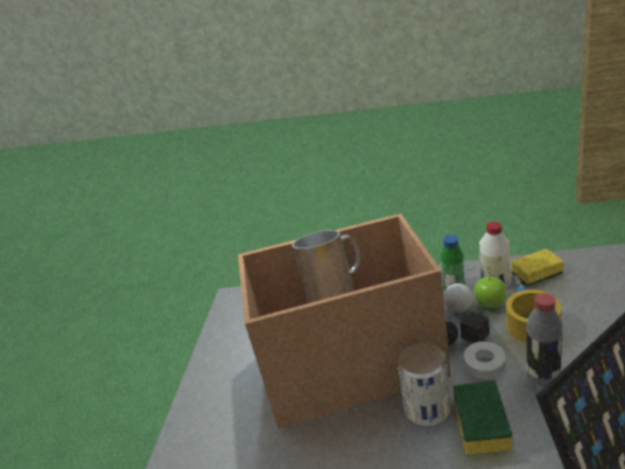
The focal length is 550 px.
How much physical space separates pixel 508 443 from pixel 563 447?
0.473 feet

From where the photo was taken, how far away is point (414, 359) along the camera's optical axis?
2.691ft

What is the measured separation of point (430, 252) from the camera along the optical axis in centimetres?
234.7

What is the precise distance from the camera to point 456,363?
944 millimetres

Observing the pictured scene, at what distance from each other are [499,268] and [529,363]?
0.807ft

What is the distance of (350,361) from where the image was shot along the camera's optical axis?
86.6 centimetres

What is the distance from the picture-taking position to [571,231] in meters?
2.27

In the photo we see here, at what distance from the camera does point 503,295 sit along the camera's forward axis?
40.15 inches

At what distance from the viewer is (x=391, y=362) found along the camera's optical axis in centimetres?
88.2

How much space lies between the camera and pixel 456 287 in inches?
40.72

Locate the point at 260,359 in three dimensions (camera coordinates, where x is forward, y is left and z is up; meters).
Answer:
(0.833, 0.076, -0.188)

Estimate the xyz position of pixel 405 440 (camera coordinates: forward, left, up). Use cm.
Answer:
(83.3, -14.3, -31.4)

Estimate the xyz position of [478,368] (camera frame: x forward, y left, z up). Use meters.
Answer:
(0.899, -0.279, -0.224)

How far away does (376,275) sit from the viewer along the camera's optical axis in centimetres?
103.4

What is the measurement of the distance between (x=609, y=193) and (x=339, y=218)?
4.206ft

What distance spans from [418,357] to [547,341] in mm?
201
